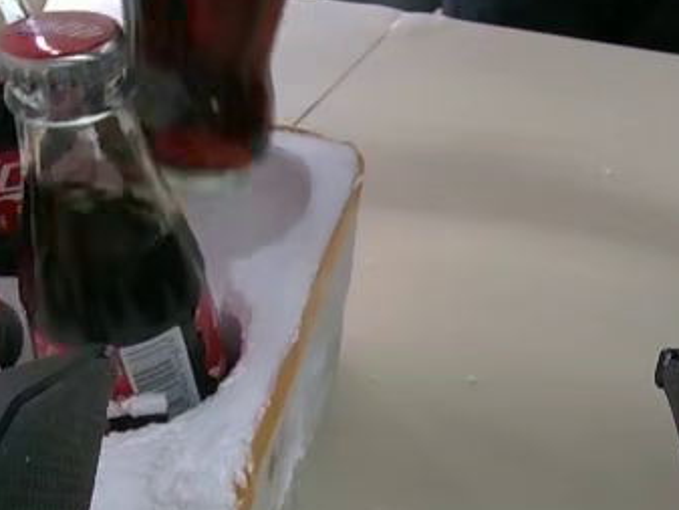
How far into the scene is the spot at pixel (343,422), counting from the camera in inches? Approximately 12.5 in
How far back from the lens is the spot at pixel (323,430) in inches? Approximately 12.3 in
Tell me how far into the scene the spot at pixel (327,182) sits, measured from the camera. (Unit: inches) Approximately 11.0 in
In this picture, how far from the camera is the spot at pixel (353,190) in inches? Approximately 11.0 in
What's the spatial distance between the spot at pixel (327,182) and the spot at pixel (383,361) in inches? Approximately 3.9 in
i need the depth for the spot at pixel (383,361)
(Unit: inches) Approximately 13.6 in
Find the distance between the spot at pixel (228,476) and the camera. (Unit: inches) Approximately 7.1 in
